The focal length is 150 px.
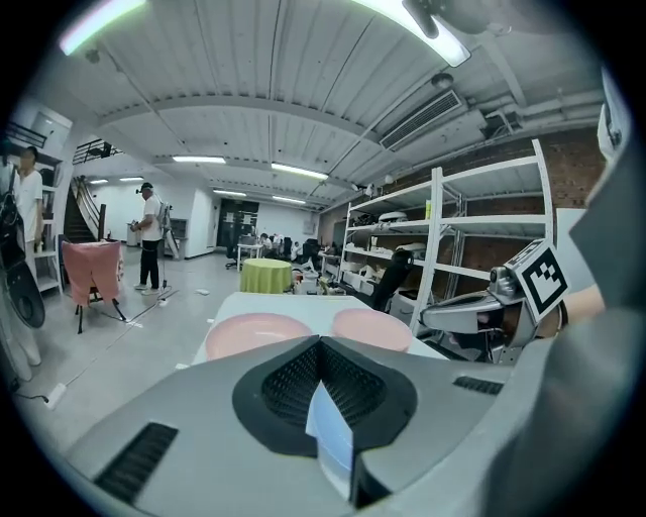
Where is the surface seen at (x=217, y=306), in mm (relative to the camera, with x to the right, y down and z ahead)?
(-1556, 717, 1922)

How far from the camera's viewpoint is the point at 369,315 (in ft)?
1.82

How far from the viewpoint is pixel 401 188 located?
2617mm

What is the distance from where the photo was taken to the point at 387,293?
1.46m

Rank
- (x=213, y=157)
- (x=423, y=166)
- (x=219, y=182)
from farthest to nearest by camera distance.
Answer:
1. (x=219, y=182)
2. (x=213, y=157)
3. (x=423, y=166)

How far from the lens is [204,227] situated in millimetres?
5036

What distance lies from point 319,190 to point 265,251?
2.99m

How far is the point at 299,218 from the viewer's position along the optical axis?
609.2 centimetres

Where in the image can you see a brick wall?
(580, 151)

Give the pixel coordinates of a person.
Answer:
[149, 237]

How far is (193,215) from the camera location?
4112mm

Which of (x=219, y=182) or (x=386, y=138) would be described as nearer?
(x=386, y=138)

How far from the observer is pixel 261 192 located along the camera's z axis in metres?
5.20

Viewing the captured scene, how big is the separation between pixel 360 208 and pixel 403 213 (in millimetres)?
957

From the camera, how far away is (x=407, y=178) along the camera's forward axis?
2462 millimetres

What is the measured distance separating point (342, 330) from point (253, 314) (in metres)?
0.28

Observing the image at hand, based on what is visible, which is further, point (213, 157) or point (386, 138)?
point (213, 157)

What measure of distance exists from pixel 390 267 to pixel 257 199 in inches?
227.39

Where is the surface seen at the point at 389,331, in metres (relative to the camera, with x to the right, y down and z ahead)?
(0.226, 0.255, 0.471)
